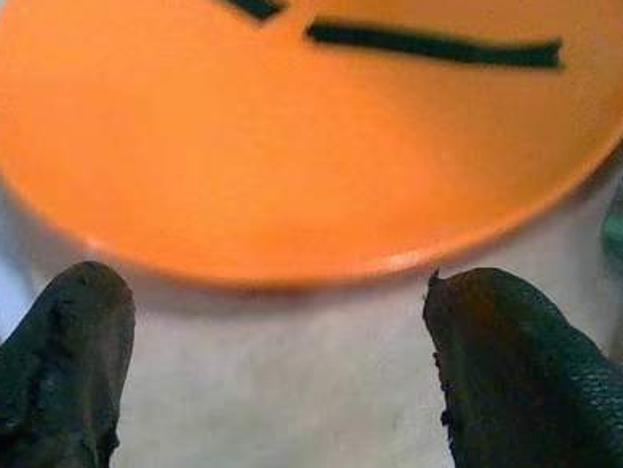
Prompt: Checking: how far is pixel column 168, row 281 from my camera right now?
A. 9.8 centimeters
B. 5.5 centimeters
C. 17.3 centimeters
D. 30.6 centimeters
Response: C

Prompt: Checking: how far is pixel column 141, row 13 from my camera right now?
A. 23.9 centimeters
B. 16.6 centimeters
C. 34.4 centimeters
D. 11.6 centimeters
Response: A

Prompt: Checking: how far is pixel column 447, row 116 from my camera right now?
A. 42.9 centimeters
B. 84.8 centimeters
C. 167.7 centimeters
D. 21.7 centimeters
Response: D

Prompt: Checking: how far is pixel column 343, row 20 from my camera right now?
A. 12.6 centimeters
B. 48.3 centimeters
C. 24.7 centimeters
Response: C

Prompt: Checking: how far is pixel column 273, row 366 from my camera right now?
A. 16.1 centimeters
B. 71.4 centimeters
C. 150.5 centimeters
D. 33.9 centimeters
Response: A

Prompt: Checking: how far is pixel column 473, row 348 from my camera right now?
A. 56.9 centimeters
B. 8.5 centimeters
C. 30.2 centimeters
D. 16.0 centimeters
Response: B

